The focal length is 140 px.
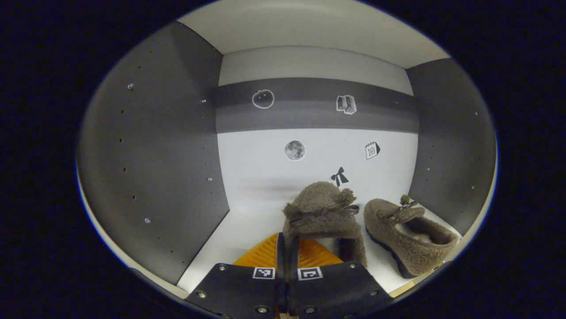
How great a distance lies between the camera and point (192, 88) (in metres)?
0.155

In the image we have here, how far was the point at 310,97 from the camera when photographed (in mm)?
240

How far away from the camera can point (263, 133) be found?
0.257m

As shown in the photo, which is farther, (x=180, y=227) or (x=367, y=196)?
(x=367, y=196)

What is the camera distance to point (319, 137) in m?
0.259

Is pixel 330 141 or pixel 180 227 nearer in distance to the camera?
pixel 180 227

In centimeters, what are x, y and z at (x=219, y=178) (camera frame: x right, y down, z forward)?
(-13.5, 3.9, 26.6)

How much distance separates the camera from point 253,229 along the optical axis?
250 millimetres

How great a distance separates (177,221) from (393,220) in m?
0.290

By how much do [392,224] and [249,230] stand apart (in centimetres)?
25.2

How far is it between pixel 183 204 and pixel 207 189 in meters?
0.071

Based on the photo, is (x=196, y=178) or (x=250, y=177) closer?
(x=196, y=178)

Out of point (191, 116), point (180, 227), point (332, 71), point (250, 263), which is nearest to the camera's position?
point (250, 263)

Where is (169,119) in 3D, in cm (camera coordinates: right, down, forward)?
(-14.4, -6.0, 12.5)

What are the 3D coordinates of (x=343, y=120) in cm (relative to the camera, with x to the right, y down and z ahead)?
(11.5, -9.2, 25.0)

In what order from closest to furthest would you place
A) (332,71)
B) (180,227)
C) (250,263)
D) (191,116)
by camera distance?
(250,263)
(180,227)
(191,116)
(332,71)

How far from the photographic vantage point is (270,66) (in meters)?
0.223

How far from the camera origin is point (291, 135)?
25.8 centimetres

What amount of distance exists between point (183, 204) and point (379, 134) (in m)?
0.389

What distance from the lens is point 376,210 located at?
0.612 feet

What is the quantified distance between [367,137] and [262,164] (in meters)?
0.226

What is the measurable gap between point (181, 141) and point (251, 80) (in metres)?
0.184

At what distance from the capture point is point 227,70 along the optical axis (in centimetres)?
22.3
